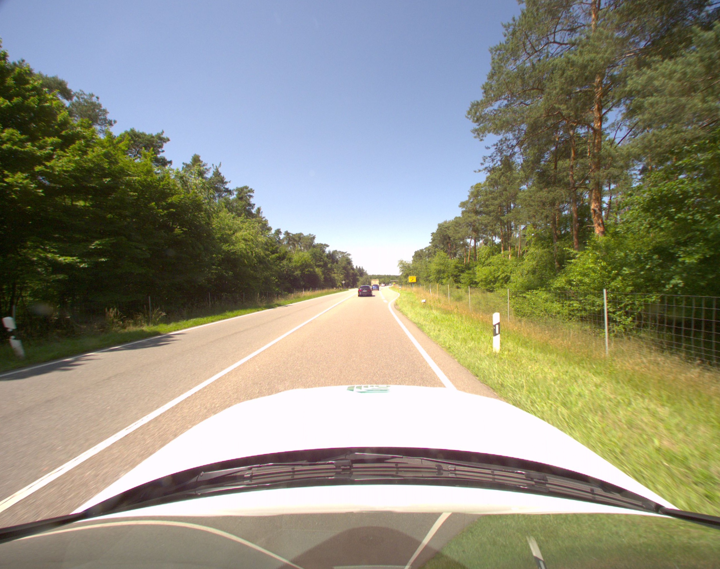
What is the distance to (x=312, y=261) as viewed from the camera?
69320 mm

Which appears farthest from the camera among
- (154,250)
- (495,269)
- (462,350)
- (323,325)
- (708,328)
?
(495,269)

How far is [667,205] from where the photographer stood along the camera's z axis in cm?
775

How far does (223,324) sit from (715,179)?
15632 mm

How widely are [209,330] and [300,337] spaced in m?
3.93

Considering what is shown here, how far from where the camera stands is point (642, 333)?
382 inches

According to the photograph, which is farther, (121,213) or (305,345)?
(121,213)

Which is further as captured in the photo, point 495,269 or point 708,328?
point 495,269

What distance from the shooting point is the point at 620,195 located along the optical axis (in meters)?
7.48

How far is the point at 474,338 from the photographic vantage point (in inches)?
279

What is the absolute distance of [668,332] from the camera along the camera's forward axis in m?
10.5

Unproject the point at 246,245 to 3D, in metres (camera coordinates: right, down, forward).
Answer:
(-11.56, -3.59, 26.26)

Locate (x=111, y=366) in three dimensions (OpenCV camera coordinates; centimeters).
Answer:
(-496, 161, 527)

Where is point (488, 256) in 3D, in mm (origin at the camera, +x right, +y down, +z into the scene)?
(19668, -4235, 43019)

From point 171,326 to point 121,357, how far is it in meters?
4.62

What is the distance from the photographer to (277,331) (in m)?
9.18

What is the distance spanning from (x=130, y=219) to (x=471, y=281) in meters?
44.5

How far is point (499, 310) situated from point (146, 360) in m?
17.3

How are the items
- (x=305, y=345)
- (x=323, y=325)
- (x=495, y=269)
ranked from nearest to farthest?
(x=305, y=345)
(x=323, y=325)
(x=495, y=269)

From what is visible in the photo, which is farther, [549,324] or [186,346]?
[549,324]

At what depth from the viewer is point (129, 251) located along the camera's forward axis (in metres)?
12.3

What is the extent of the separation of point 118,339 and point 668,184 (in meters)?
14.8

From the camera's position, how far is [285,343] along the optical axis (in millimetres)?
7171
